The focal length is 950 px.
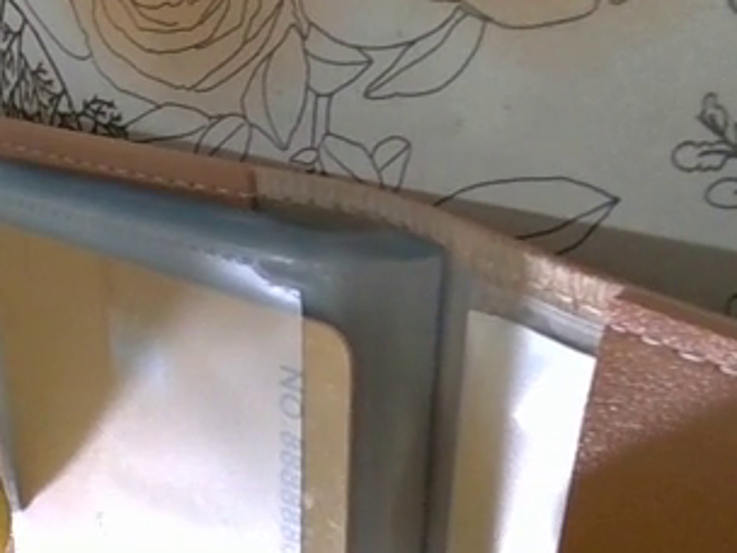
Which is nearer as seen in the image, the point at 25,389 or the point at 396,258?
the point at 396,258

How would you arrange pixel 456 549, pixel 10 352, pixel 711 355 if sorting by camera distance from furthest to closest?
pixel 10 352, pixel 456 549, pixel 711 355

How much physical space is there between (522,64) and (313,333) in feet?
0.10

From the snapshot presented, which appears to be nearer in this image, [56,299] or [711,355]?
[711,355]

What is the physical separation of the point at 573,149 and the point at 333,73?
0.083ft

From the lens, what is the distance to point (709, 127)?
7.7 cm

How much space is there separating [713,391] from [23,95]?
0.301ft

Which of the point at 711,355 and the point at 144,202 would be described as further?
the point at 144,202

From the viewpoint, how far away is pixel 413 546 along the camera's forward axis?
0.10m

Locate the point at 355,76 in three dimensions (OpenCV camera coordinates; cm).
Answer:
(-0.1, -1.9, 9.3)

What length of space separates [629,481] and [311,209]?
0.04 meters

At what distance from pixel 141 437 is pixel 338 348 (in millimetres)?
34

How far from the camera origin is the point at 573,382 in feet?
0.28

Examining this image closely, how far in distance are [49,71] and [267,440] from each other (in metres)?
0.06

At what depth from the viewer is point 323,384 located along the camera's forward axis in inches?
3.58

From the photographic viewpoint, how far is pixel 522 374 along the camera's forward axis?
3.51 inches

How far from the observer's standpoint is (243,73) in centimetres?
10.1

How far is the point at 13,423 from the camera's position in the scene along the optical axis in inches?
4.96

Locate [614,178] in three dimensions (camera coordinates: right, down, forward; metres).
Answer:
(0.020, -0.008, 0.082)

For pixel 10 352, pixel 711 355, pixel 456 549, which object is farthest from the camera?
pixel 10 352

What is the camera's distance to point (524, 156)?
8.6 centimetres

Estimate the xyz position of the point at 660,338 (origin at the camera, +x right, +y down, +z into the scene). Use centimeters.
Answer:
(2.3, 0.5, 7.9)

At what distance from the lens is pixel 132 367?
0.349 ft
